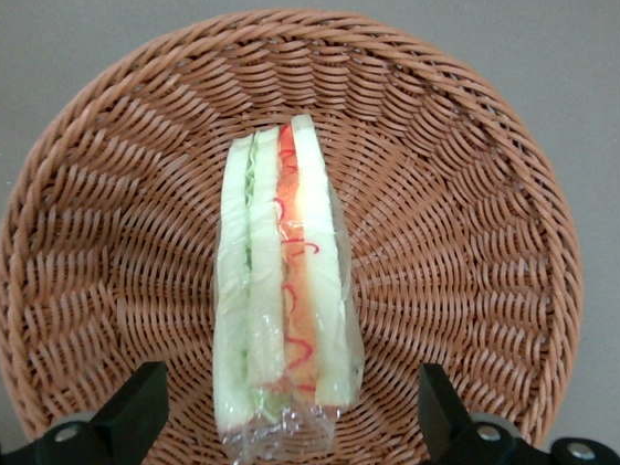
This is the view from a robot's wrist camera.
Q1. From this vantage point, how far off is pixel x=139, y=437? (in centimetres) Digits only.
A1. 12.8

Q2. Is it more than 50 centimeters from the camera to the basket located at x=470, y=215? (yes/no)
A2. No.

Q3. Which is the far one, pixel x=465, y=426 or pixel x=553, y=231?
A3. pixel x=553, y=231

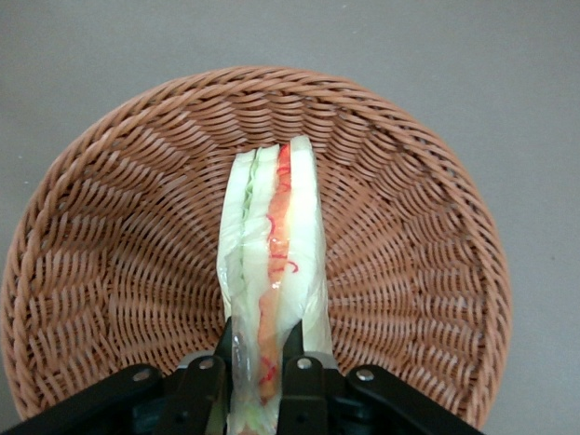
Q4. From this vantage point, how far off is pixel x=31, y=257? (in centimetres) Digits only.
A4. 19.9

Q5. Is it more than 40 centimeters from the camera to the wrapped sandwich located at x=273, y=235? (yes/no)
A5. No.

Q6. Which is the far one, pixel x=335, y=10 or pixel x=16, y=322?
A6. pixel x=335, y=10

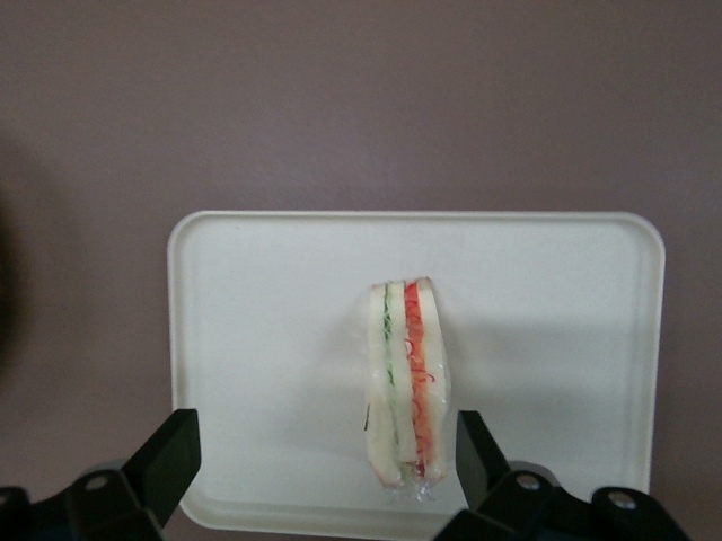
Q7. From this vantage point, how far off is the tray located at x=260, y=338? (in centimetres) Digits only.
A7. 35.9

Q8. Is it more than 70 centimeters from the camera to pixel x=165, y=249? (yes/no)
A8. No.

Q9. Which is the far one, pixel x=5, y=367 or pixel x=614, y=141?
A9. pixel x=5, y=367

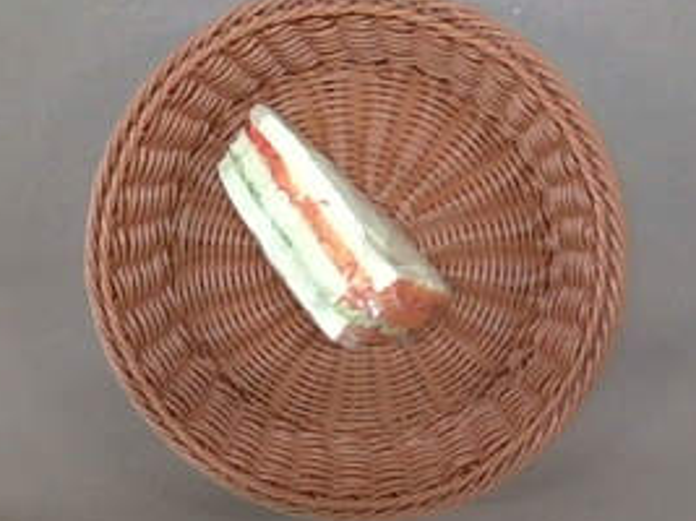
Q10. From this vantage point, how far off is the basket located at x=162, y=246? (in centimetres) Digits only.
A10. 59.3

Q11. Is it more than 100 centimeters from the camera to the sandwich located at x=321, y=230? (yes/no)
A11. No.

